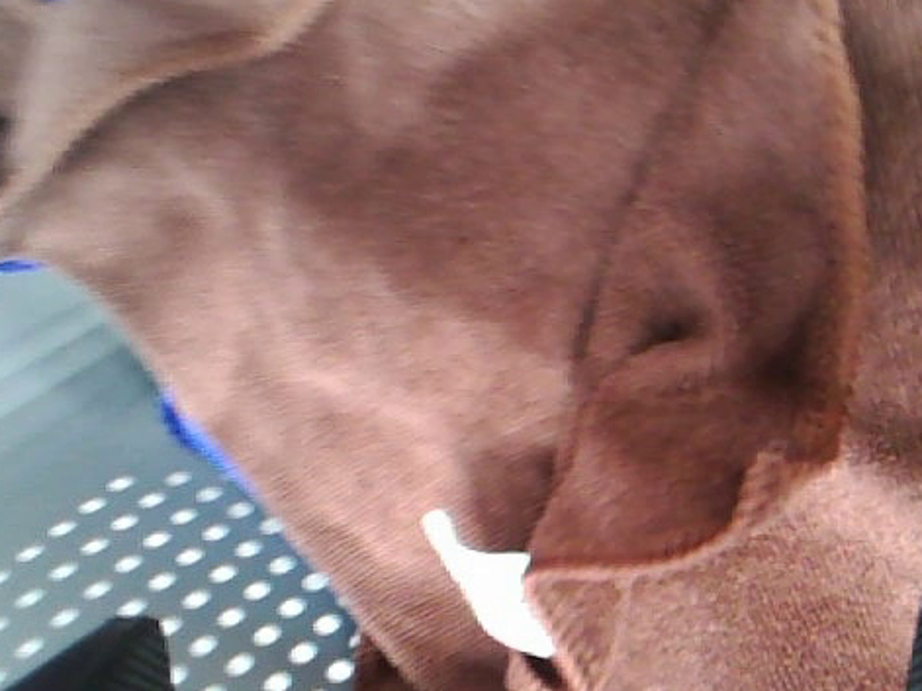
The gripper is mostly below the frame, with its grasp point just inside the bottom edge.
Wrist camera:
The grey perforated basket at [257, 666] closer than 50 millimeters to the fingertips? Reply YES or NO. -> NO
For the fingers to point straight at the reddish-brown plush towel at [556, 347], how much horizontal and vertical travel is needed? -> 5 millimeters right and 25 millimeters up
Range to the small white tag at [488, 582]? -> about 167 millimeters
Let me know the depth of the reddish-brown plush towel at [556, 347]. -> about 166 millimeters
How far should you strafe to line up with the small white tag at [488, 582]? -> 7 millimeters left
